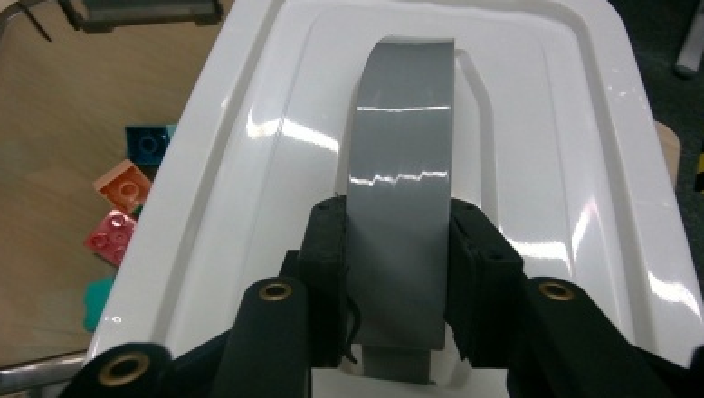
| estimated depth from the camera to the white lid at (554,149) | 6.3 inches |
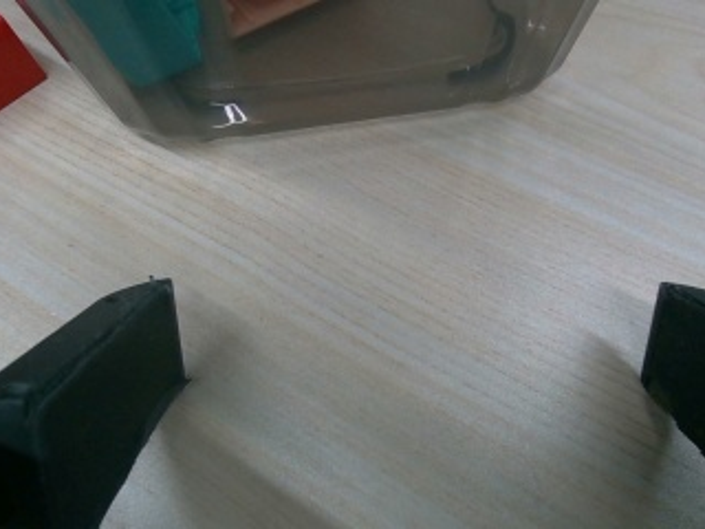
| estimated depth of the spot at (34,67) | 5.4 inches |
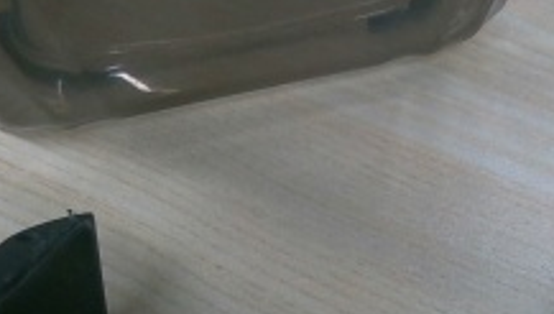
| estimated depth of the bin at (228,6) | 5.3 inches |
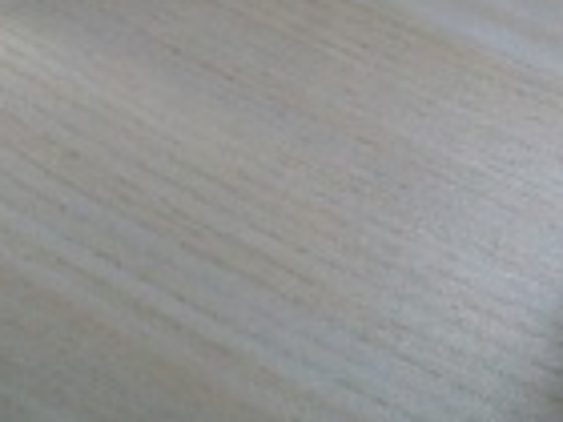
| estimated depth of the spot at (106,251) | 4.0 inches |
